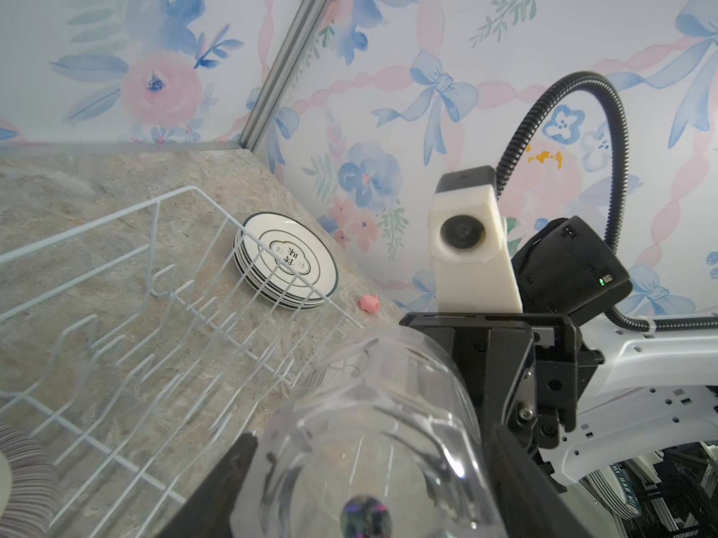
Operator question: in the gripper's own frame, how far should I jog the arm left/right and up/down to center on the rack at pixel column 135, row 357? Left 23.2 centimeters, down 12.2 centimeters.
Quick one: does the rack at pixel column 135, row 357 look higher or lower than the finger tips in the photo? Higher.
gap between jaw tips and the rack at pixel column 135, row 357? 32.0 centimeters.
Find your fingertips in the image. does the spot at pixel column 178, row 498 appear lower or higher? Lower.
